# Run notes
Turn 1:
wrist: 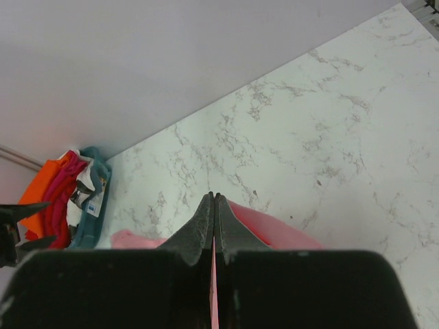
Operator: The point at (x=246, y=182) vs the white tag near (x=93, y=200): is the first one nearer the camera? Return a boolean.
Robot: True
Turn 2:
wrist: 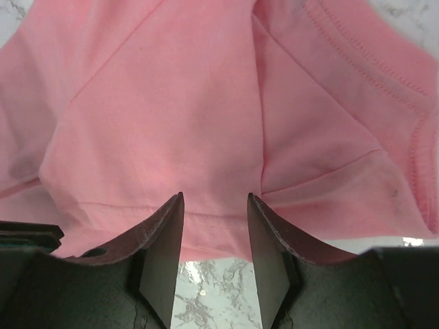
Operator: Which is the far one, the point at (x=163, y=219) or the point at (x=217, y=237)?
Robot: The point at (x=217, y=237)
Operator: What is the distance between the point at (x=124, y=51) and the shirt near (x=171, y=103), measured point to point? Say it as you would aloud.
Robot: Five centimetres
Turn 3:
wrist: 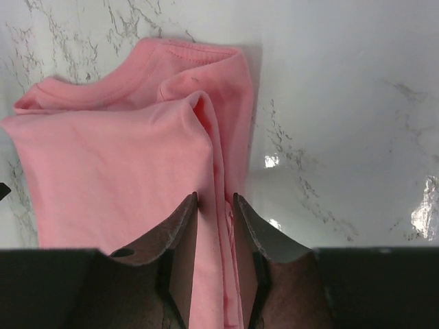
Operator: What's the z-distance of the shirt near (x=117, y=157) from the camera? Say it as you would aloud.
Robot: Nineteen centimetres
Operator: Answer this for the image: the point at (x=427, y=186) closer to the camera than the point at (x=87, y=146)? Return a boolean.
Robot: True
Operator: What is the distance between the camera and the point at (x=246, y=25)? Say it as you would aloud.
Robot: Fifteen centimetres
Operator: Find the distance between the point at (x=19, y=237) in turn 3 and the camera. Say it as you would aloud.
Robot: Thirty-six centimetres
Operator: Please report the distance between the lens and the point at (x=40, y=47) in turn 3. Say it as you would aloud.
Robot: Twenty-six centimetres
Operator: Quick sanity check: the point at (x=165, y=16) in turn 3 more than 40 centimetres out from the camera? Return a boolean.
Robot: False
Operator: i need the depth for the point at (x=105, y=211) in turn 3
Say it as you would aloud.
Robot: Twenty-one centimetres
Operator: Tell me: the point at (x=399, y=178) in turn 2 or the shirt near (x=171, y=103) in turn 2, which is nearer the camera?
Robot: The point at (x=399, y=178) in turn 2
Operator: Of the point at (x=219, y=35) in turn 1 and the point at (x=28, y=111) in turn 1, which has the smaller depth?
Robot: The point at (x=219, y=35) in turn 1
